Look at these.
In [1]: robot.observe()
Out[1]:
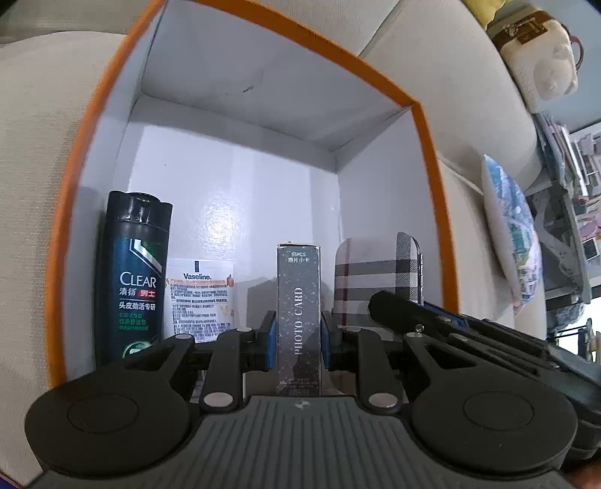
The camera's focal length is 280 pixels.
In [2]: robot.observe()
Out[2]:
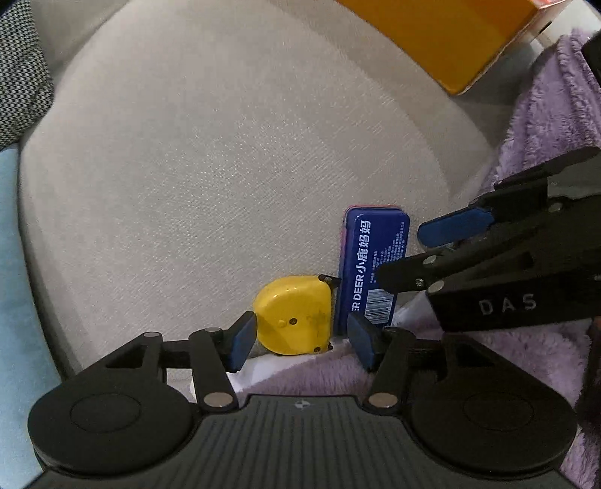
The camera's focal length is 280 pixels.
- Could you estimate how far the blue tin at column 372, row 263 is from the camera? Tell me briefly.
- Maybe 17.2 cm.
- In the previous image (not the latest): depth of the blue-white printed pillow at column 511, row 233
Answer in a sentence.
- Its depth is about 46.9 cm.
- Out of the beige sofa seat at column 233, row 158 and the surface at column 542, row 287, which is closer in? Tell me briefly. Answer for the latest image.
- The surface at column 542, row 287.
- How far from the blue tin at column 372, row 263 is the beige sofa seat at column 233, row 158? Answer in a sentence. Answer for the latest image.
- That's roughly 11.9 cm.
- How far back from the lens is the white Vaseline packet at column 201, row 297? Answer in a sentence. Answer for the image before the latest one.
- It's 18.5 cm away.
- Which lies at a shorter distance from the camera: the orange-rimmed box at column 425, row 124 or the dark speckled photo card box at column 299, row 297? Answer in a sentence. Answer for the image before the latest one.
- It's the dark speckled photo card box.
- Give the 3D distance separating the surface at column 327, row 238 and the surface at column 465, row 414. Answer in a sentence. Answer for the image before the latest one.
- I get 22.4 cm.
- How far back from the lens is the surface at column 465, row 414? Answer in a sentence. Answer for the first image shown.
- It's roughly 4.8 cm from the lens.
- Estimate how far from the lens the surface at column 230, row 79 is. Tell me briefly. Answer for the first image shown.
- Around 18.8 cm.
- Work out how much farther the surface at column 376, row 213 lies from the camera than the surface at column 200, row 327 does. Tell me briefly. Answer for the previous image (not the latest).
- 6.9 cm behind.
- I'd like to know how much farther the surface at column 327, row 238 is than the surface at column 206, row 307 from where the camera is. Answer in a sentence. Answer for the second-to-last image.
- The gap is 8.1 cm.
